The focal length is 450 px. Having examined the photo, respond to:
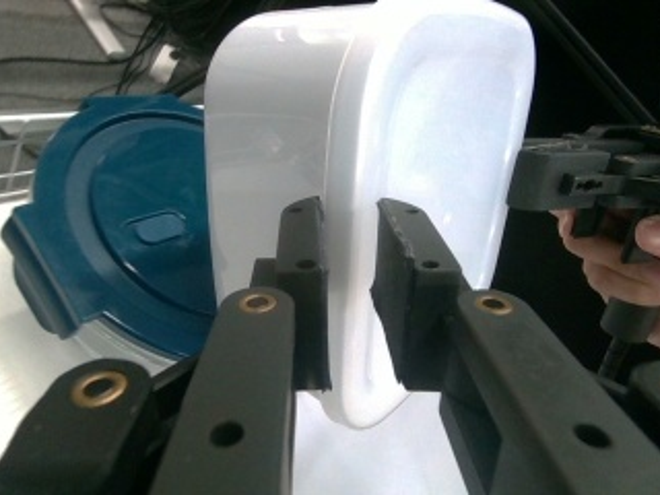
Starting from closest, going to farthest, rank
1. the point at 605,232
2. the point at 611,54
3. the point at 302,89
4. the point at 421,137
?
the point at 302,89
the point at 421,137
the point at 605,232
the point at 611,54

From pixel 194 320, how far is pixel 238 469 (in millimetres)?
140

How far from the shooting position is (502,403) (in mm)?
58

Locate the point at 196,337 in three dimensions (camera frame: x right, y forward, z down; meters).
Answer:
(-0.052, 0.175, 0.035)

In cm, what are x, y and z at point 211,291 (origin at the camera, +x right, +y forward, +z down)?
(-5.1, 19.2, 1.9)

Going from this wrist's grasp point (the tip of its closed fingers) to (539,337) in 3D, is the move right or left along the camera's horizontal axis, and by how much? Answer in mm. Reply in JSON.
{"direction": "right", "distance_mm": 29}

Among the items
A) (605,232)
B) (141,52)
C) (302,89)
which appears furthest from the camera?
(141,52)

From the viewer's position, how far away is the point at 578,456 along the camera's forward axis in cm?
4.7

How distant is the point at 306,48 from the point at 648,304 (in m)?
0.218

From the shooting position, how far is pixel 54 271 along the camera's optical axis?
155 millimetres

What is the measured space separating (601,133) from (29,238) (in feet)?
0.877

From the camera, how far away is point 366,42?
108 millimetres

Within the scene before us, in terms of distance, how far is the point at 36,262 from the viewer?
0.157m

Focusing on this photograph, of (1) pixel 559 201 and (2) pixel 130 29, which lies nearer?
(1) pixel 559 201

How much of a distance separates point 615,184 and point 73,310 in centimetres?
21.6

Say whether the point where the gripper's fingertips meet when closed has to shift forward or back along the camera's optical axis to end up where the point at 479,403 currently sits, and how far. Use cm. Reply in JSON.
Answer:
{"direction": "back", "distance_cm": 3.6}

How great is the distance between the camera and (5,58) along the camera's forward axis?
1222 millimetres

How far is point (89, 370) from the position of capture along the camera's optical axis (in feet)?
0.198

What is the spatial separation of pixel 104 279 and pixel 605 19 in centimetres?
127.7

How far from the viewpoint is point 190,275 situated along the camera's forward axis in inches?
7.46

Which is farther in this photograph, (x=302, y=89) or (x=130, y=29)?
(x=130, y=29)

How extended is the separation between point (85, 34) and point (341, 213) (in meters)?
1.740

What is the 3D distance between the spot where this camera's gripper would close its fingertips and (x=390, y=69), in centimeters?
4.2

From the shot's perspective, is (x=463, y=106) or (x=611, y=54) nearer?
(x=463, y=106)

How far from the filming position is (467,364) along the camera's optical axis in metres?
0.070

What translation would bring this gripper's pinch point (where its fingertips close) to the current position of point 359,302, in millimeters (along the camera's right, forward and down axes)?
(6, 17, 20)

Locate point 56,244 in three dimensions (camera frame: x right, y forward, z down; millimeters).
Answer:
(-100, 161, -1)
